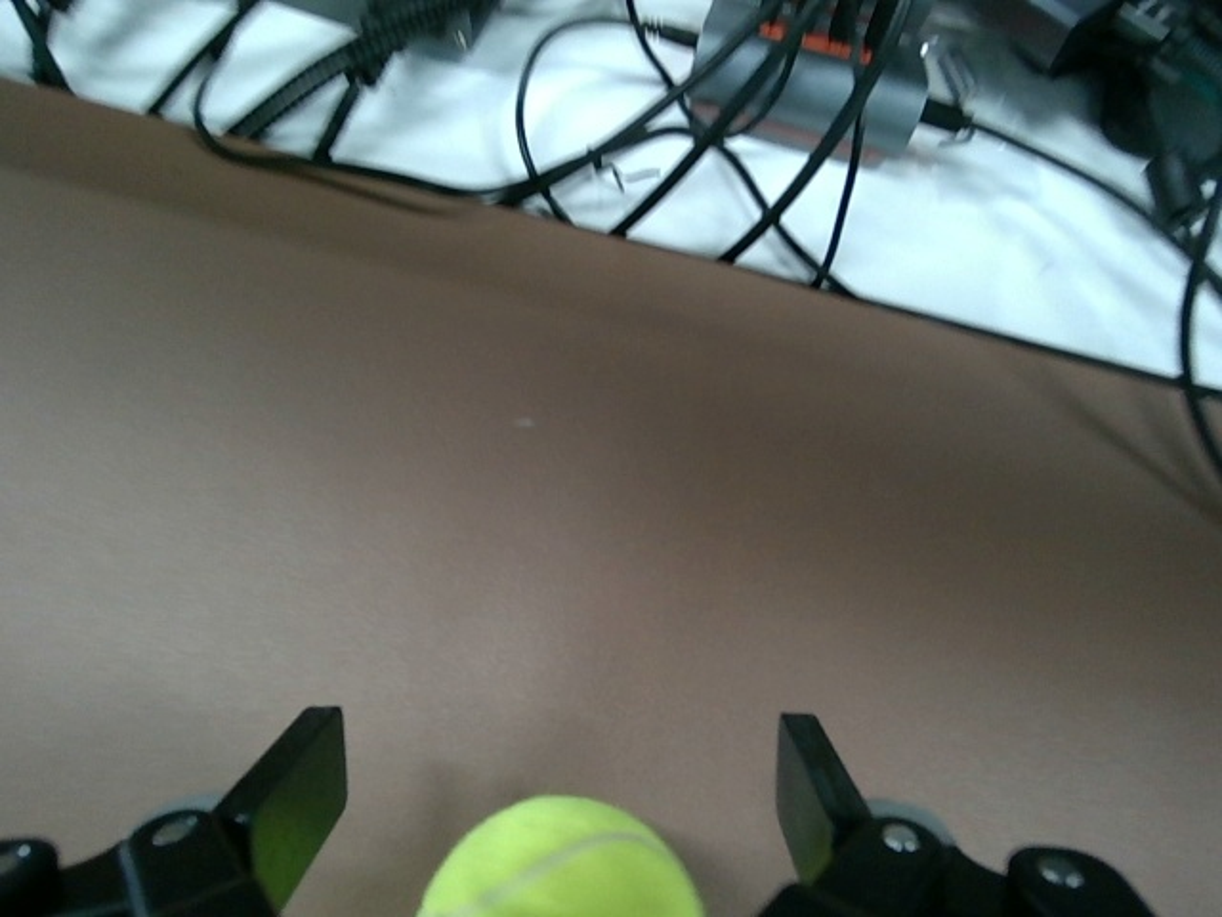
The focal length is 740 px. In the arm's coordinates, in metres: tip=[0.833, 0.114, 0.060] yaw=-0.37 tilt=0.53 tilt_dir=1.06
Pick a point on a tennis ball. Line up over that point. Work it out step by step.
Tennis ball: at (558, 862)
Where the gripper would land: (562, 743)
Error right in the image ≈ -0.002 m
Error up in the image ≈ -0.026 m
Image right, in the arm's axes = (cos(yaw), sin(yaw)) = (cos(-0.37), sin(-0.37)) = (0.932, -0.362)
Image up, in the arm's axes = (-sin(yaw), cos(yaw)) = (0.362, 0.932)
Move = error right · image right + error up · image up = -0.002 · (0.932, -0.362) + (-0.026) · (0.362, 0.932) = (-0.011, -0.024) m
Target = tip + move = (0.833, 0.114) + (-0.011, -0.024) = (0.822, 0.090) m
Length of the move = √((-0.011)² + (-0.024)²) = 0.026 m
Lined up already (within 0.02 m)? 0.026 ≥ 0.02, so no
